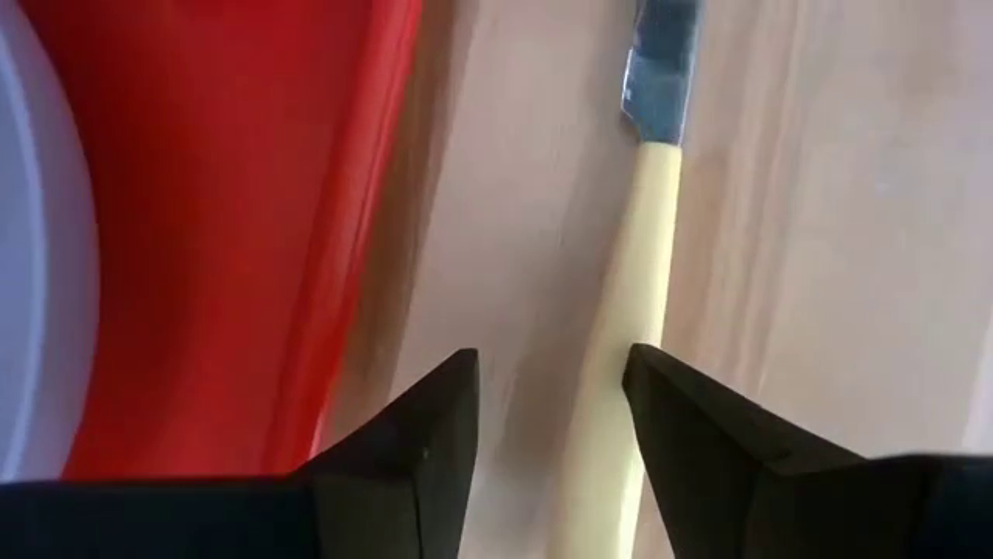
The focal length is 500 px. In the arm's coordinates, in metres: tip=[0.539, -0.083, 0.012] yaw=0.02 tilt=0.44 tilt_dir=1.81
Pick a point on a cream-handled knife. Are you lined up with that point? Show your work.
Cream-handled knife: at (595, 519)
Going straight down, the gripper lands at: (553, 363)
Offset right in the picture: about 0.009 m
Offset up in the picture: about -0.032 m
Picture right, in the arm's axes = (cos(yaw), sin(yaw)) = (cos(0.02), sin(0.02)) = (1.000, 0.020)
Picture up, in the arm's axes = (-sin(yaw), cos(yaw)) = (-0.020, 1.000)
Move = offset right * picture right + offset up * picture up = 0.009 * (1.000, 0.020) + (-0.032) * (-0.020, 1.000) = (0.010, -0.032) m
Goal = tip + move = (0.539, -0.083) + (0.010, -0.032) = (0.549, -0.115) m
Length of the move = sqrt(0.010^2 + (-0.032)^2) = 0.034 m
Lined up (within 0.02 m)? 0.034 >= 0.02, so no
